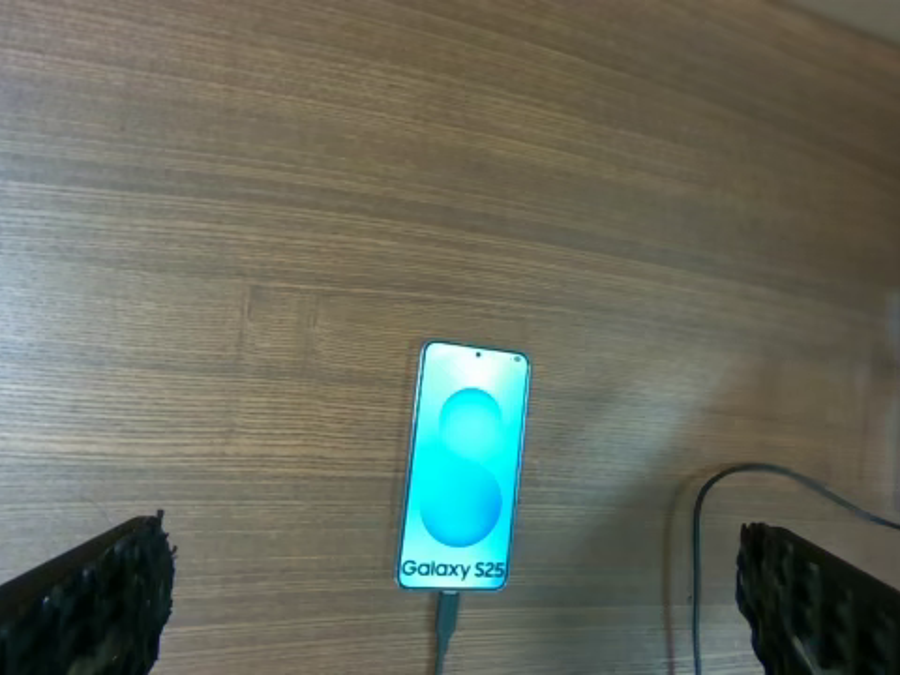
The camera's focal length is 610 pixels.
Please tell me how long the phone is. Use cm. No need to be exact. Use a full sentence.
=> A ruler laid along the phone would read about 15 centimeters.
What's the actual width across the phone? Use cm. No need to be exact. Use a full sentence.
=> The phone has a width of 7 centimeters.
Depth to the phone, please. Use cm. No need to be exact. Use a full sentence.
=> The camera is separated from the phone by 37 centimeters.
